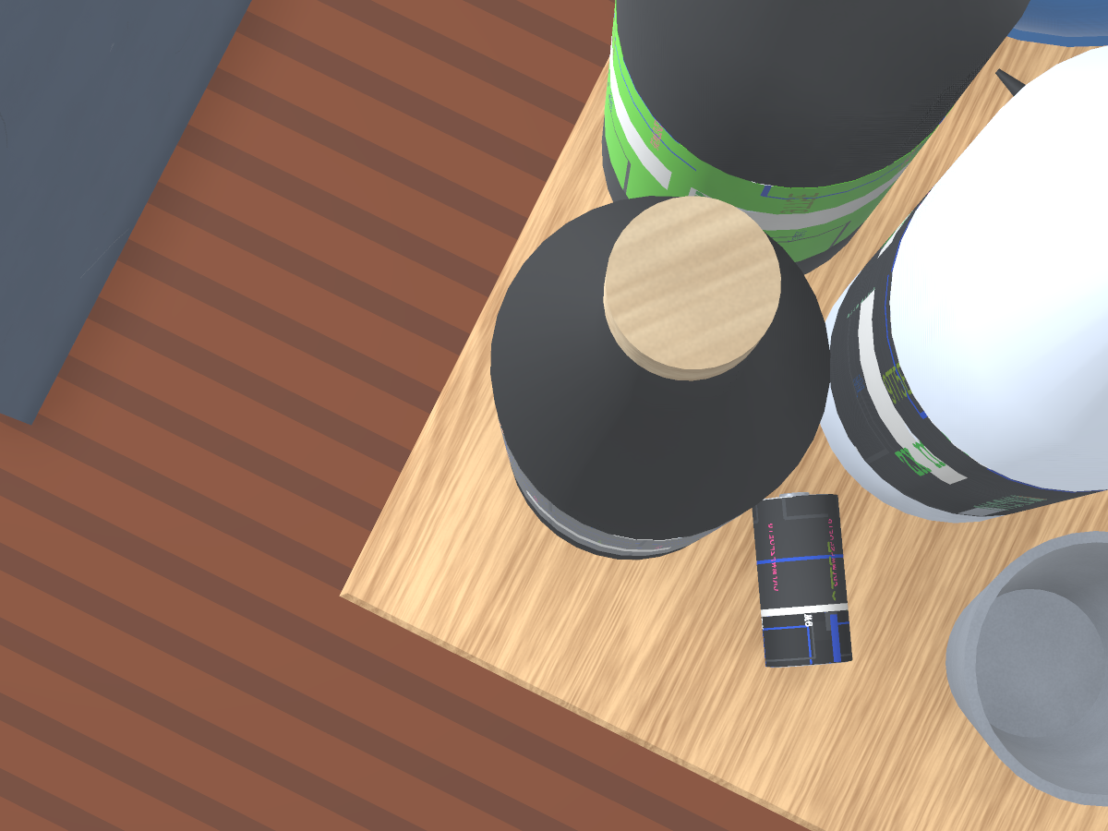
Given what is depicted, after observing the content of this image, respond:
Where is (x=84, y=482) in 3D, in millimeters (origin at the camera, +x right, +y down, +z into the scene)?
(-288, 41, 1348)

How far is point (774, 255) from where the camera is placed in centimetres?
37.6

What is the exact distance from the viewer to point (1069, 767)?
614 mm

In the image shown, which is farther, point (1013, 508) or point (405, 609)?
point (405, 609)

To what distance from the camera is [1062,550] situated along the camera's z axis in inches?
23.24

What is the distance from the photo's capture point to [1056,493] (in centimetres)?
52.7

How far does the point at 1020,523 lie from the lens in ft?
2.205

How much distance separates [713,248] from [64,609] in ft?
3.377

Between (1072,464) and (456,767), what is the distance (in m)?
0.905

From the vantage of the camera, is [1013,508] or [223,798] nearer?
[1013,508]

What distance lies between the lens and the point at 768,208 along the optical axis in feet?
1.809

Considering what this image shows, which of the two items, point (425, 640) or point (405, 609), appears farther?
point (425, 640)

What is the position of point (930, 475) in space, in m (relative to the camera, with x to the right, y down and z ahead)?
(0.099, 0.016, 0.576)

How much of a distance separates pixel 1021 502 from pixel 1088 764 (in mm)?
95

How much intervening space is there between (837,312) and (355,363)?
74.7cm

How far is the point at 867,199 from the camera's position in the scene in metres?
0.572

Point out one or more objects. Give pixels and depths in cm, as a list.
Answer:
- cup (1041, 667): 66.4 cm

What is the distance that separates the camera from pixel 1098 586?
63.7cm
